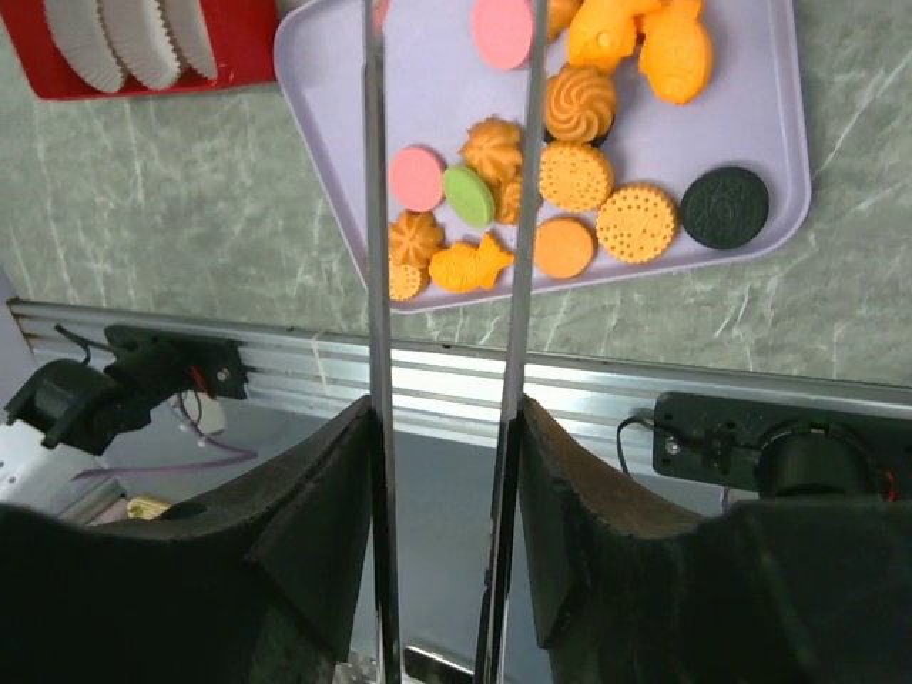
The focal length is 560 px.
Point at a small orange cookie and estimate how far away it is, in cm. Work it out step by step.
Pixel: (637, 220)
Endpoints: (608, 252), (665, 194)
Size in the image = √((665 − 608)² + (252 − 194)²) = 81 px
True size ≈ 4.8 cm
Depth = focal length × true size ÷ size in the image = 560 × 4.8 ÷ 81 = 33.2 cm
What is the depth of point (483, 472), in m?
0.51
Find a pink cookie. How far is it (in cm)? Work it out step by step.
Pixel: (416, 170)
Endpoints: (416, 147), (416, 211)
Size in the image = 211 − 147 = 64 px
True size ≈ 4.3 cm
Depth = focal length × true size ÷ size in the image = 560 × 4.3 ÷ 64 = 37.6 cm
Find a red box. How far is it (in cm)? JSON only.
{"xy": [242, 24], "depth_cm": 35.7}
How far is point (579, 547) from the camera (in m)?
0.06
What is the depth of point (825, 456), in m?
0.33
